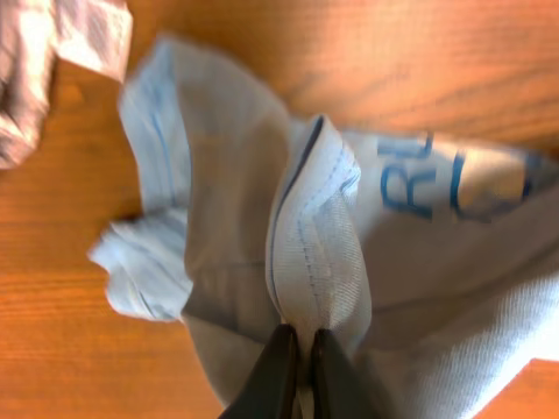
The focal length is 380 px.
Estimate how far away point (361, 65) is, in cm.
21.0
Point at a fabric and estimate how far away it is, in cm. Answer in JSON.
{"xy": [419, 242], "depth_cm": 24.5}
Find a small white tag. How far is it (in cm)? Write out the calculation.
Position in the image: (93, 21)
Edge pixels: (57, 40), (129, 40)
Apparent size = 129 − 57 = 72 px
Actual size ≈ 3.7 cm
Depth = focal length × actual size / apparent size = 380 × 3.7 / 72 = 19.5 cm
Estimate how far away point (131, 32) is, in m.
0.202
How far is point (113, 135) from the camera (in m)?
0.223
